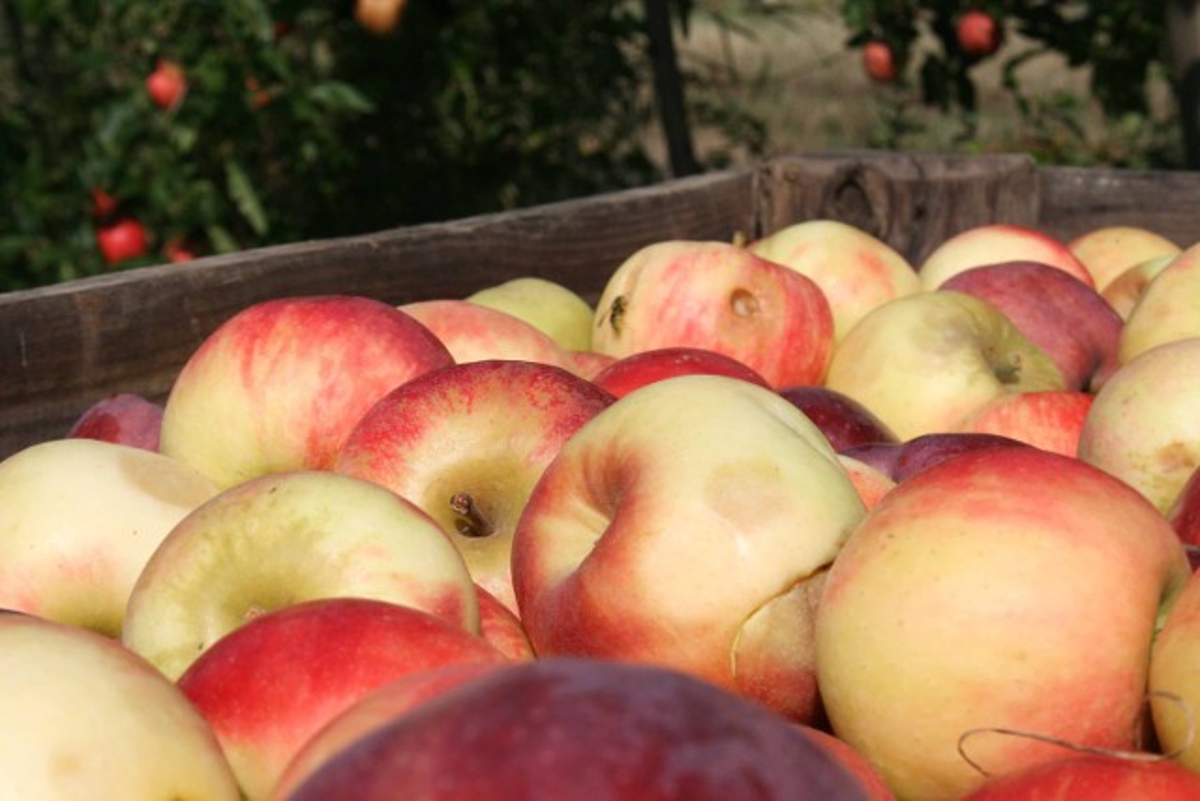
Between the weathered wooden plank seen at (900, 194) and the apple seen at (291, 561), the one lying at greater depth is the weathered wooden plank.
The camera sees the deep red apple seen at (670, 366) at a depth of 781 mm.
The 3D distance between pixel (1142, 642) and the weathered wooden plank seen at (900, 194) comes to 554 mm.
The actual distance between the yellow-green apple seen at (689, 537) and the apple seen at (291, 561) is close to 101 mm.
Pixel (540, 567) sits 653 mm from the camera.
